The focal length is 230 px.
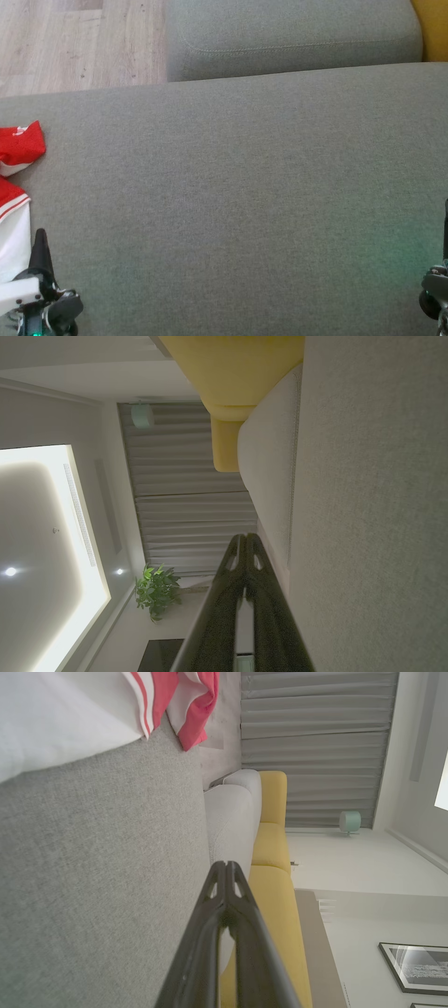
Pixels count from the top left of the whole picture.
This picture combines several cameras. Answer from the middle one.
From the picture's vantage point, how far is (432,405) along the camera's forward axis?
119 millimetres

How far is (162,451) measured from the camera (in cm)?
379.6

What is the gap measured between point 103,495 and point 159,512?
0.868 m

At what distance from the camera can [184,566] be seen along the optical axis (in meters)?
4.321

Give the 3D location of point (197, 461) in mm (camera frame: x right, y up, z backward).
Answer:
(-409, 676, -3827)

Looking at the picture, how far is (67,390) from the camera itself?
102.25 inches

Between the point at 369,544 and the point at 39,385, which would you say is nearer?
the point at 369,544

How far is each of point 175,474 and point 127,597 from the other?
2216 mm

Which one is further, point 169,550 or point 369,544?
point 169,550

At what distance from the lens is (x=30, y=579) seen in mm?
2153

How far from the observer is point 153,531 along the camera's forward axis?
4149 mm

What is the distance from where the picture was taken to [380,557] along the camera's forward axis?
0.158 meters

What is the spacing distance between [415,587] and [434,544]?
31 mm

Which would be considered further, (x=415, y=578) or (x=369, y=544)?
(x=369, y=544)

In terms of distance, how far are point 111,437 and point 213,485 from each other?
1673 mm

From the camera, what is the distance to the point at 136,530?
4050mm

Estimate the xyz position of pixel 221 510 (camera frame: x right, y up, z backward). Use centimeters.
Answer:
(-3.1, -11.3, -402.7)

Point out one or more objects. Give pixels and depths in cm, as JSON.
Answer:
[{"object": "green plant", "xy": [156, 590], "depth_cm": 343.5}]
